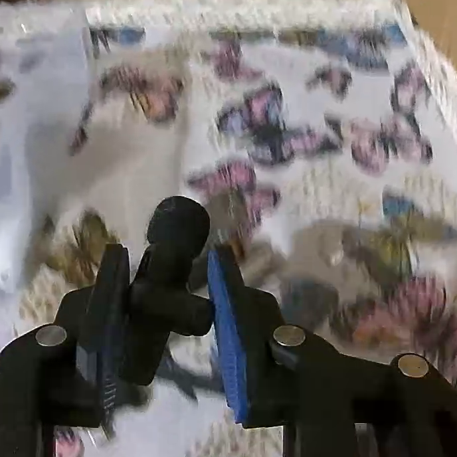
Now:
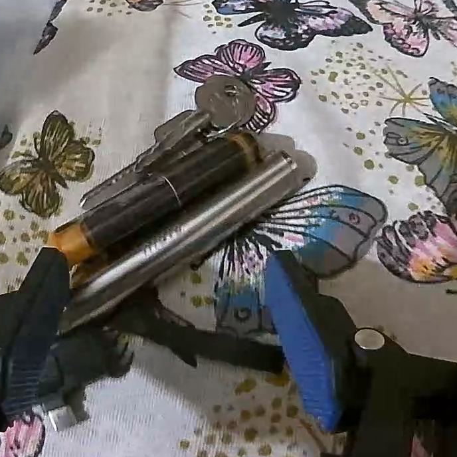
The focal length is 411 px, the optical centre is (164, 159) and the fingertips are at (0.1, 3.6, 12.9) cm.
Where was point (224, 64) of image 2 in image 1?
[223, 181]
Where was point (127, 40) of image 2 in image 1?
[145, 151]
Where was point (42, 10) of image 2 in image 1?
[74, 115]
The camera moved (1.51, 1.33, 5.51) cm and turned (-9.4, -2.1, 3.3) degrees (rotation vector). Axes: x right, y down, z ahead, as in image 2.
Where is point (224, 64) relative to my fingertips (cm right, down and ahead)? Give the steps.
Same point in image 1: (223, 181)
Lens distortion: small
Corrected for the turn = (223, 181) rotated by (9.4, 2.1, -3.3) degrees = (238, 109)
Shift in y = 109 - 64 = 45 px
Pixels from centre = 109 - 159 = -50 px
Depth = (focal length · move down - pixels from centre · move ahead) / shift = (411 · 1.33 - (-50) · 5.51) / 45 = (546.63 - (-275.5)) / 45 = 822.13 / 45 = 18.3 cm
Right of the camera = (x - centre x) · depth / focal length = (224 - 164) · 18.3 / 411 = 2.7 cm
Down from the camera = (y - centre y) · depth / focal length = (64 - 159) · 18.3 / 411 = -4.2 cm
Offset = (right, down, depth) - fingertips = (2.7, -4.2, 18.3) - (0.1, 3.6, 12.9) = (2.6, -7.8, 5.4) cm
Is that point where the fingertips would close? no
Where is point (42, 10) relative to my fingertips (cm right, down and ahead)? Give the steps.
Same point in image 1: (74, 115)
Lens distortion: too large to triangulate
Depth ≈ 22.1 cm
Right of the camera ≈ -7.1 cm
Down from the camera ≈ -8.7 cm
Offset = (right, down, depth) - fingertips = (-7.1, -8.7, 22.1) - (0.1, 3.6, 12.9) = (-7.2, -12.3, 9.2) cm
Is that point where the fingertips would close? no
